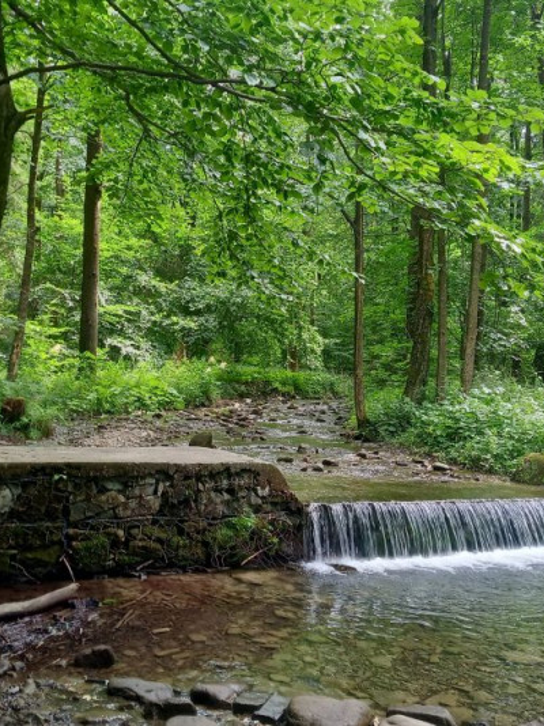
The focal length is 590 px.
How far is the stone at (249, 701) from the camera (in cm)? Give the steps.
Opposite edges: (233, 701), (266, 700)
Real size ~ 19.0 cm
Apparent size = sqrt((266 - 233)**2 + (701 - 700)**2) = 33 px
Distance from the camera = focal length * real size / apparent size = 590 * 19.0 / 33 = 339.7 cm
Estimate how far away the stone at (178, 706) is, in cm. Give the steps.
Opposite edges: (159, 710), (195, 707)
Real size ~ 20.0 cm
Apparent size = sqrt((195 - 159)**2 + (710 - 707)**2) = 36 px
Distance from the camera = focal length * real size / apparent size = 590 * 20.0 / 36 = 327.8 cm
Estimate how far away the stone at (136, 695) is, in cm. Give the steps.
Opposite edges: (106, 684), (174, 696)
Real size ~ 40.3 cm
Apparent size = sqrt((174 - 106)**2 + (696 - 684)**2) = 69 px
Distance from the camera = focal length * real size / apparent size = 590 * 40.3 / 69 = 344.6 cm
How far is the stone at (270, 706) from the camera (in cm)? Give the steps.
Opposite edges: (277, 693), (265, 723)
Real size ~ 18.3 cm
Apparent size = sqrt((277 - 265)**2 + (723 - 693)**2) = 32 px
Distance from the camera = focal length * real size / apparent size = 590 * 18.3 / 32 = 337.4 cm
